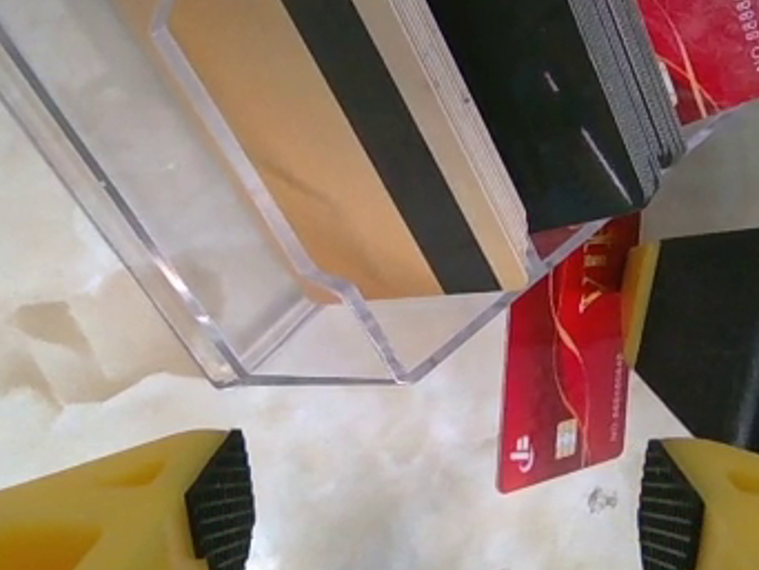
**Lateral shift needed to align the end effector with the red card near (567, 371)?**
Right: 35 millimetres.

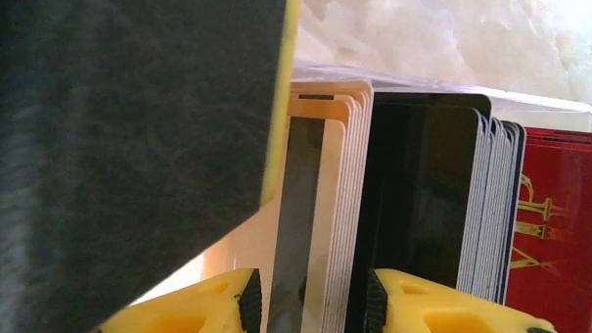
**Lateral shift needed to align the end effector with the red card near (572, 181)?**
Right: 66 millimetres.

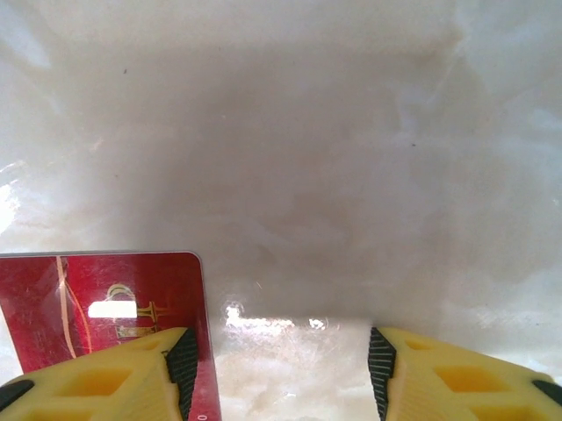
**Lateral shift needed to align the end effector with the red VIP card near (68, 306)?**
Left: 57 millimetres.

